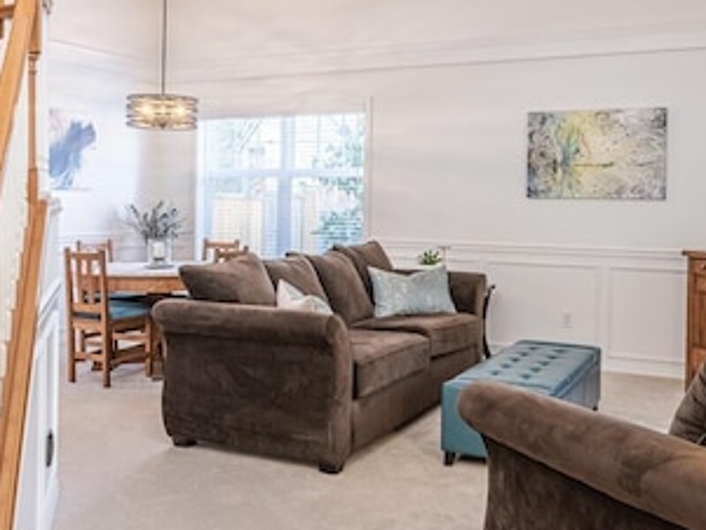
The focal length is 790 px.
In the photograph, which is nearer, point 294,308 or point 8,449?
point 8,449

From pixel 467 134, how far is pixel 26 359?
469cm

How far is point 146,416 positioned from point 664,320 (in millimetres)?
3619

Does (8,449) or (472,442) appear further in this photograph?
(472,442)

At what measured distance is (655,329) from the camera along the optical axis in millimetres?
5608

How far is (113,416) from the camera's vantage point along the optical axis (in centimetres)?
469

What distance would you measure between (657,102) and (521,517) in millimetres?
4462

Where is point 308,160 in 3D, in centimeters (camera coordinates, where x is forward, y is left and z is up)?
(742, 37, 94)

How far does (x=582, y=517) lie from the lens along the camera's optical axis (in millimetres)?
1729

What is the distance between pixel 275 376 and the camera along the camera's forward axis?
370cm

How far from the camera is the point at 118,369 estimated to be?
6.15 meters

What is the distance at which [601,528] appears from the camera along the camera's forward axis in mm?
1663

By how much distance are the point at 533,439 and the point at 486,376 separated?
191 centimetres

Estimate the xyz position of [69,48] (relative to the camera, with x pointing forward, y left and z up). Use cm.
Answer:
(718, 233, 179)

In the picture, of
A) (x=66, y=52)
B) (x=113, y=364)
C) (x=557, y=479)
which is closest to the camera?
(x=557, y=479)

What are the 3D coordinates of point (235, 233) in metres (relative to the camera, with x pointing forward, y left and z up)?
(7.64, 1.06, 0.28)

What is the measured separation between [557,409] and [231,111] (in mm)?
6316

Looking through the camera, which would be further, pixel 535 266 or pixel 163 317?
pixel 535 266

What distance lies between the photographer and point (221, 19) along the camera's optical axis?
7691mm

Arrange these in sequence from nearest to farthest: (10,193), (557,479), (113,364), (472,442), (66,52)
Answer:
(557,479), (10,193), (472,442), (113,364), (66,52)

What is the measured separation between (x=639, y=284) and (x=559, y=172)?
106 cm

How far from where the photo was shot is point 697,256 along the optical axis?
15.8 feet

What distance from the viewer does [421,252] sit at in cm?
667
